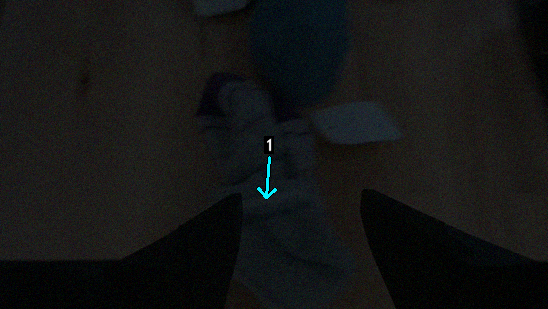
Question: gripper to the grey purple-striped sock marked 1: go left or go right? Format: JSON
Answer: {"value": "left"}

